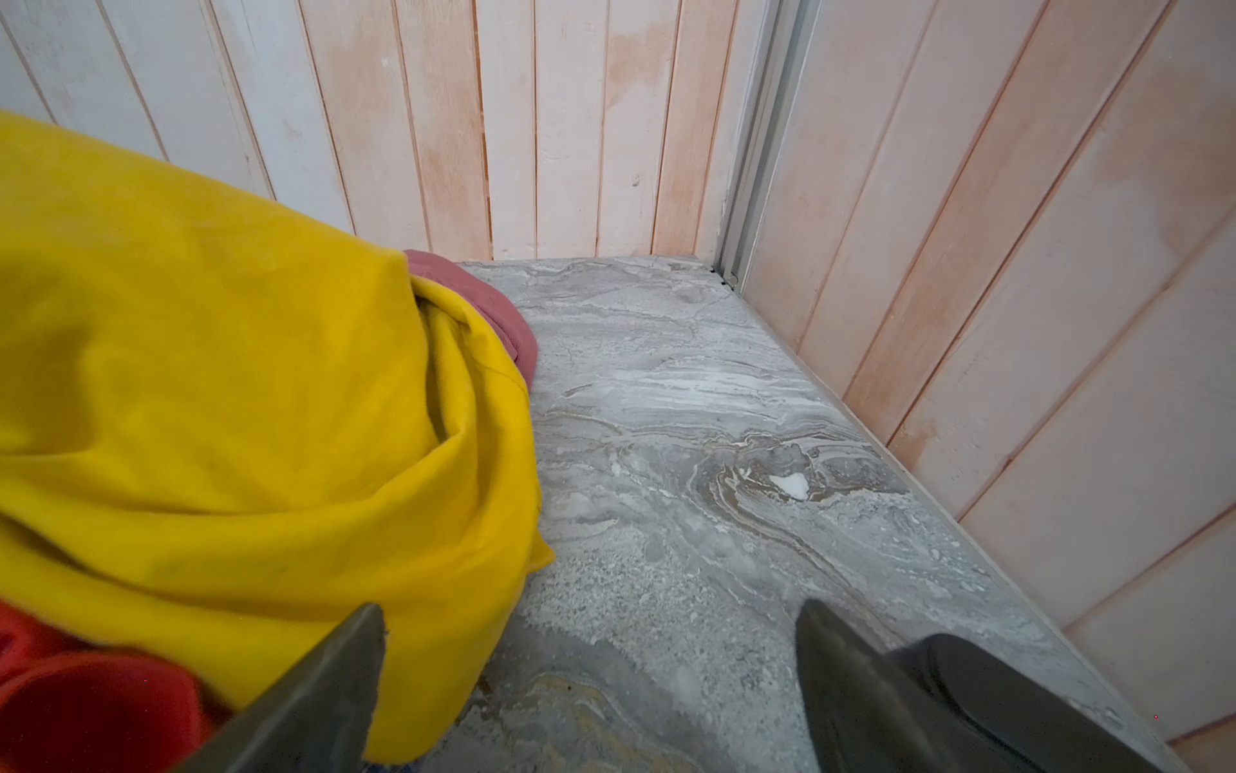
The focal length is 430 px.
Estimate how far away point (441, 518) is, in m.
0.137
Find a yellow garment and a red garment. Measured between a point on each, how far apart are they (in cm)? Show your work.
Yellow garment: pixel (268, 460), depth ≈ 11.8 cm
Red garment: pixel (105, 712), depth ≈ 8.4 cm
Offset across the image ≈ 4.1 cm
Depth offset = 11.8 - 8.4 = 3.4 cm
Straight-line distance = √(offset across the image² + depth offset²) = √(4.1² + 3.4²) = 5.3 cm
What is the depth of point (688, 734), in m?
0.159
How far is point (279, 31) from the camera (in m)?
0.353
